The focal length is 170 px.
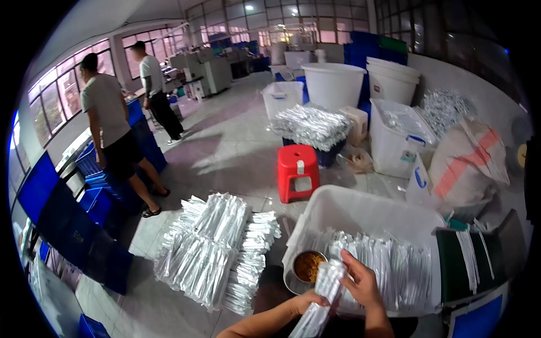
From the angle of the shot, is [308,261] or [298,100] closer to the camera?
[308,261]

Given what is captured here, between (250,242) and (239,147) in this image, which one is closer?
(250,242)

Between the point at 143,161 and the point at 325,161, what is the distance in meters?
1.607

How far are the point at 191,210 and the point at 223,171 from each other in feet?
2.193

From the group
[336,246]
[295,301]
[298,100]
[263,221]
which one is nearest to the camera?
[295,301]

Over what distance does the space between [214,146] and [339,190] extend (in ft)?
5.374

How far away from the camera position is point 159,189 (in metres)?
1.416

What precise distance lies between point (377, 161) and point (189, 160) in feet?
6.273

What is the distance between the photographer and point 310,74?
1687mm

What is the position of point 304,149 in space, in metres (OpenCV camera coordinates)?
(0.210, -0.218, 1.182)

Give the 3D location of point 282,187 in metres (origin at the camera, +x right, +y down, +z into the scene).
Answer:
(0.057, 0.046, 1.178)

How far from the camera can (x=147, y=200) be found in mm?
1270

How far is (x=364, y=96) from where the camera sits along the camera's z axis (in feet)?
6.535

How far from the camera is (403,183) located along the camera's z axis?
3.975ft

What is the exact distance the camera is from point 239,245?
75.8cm

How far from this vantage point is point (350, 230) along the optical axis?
2.916ft

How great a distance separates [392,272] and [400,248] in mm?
132

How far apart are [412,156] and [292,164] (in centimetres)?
95.4

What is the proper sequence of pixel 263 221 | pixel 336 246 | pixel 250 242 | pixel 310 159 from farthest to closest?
pixel 310 159
pixel 263 221
pixel 250 242
pixel 336 246

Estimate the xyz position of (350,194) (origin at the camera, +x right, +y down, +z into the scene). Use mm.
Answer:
(352, 63, 742)

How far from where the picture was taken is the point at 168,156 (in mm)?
1936

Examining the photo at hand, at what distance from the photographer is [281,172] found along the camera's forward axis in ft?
3.719

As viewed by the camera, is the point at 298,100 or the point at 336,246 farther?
the point at 298,100
